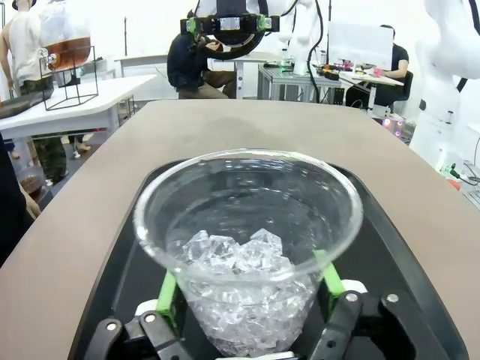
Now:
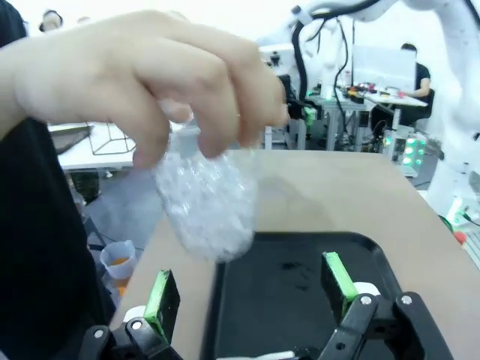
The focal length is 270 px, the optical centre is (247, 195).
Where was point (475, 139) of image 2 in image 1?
[459, 89]
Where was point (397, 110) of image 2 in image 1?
[374, 89]
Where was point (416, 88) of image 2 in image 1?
[393, 68]
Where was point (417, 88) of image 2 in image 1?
[394, 69]
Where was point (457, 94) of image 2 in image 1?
[437, 38]
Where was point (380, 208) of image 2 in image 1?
[356, 147]
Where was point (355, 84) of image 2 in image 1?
[330, 63]
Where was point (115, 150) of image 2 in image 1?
[70, 104]
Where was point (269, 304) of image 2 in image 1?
hidden
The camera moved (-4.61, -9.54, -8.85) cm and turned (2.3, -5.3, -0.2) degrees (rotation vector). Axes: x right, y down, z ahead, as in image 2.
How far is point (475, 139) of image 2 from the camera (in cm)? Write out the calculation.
Same point in image 1: (459, 89)
Lens distortion: too large to triangulate
Estimated depth ≈ 54.1 cm
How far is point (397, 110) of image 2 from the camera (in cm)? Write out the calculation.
Same point in image 1: (374, 89)
Lens distortion: too large to triangulate
Estimated depth ≈ 214.8 cm
